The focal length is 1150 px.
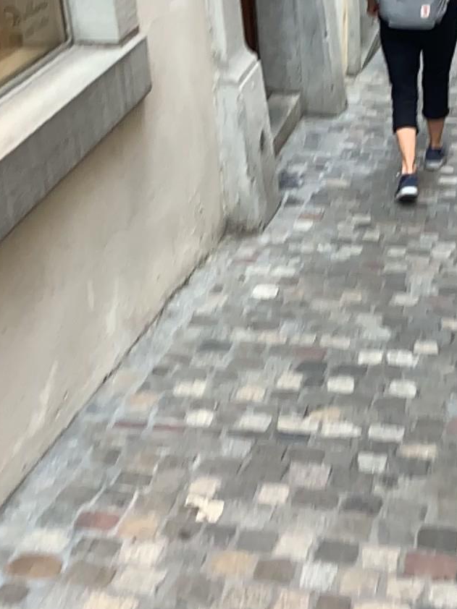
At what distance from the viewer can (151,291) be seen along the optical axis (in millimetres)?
3794

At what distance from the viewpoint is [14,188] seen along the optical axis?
2662 mm

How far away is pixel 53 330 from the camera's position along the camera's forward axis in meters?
3.04

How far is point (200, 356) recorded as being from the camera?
3.42 meters

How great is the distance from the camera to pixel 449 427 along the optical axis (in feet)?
9.80

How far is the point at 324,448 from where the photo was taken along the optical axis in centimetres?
290

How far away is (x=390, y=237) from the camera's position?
14.1 ft

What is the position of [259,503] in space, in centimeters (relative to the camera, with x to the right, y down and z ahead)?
(7, 46, 268)

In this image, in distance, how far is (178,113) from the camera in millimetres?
4009

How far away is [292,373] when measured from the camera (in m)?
3.29
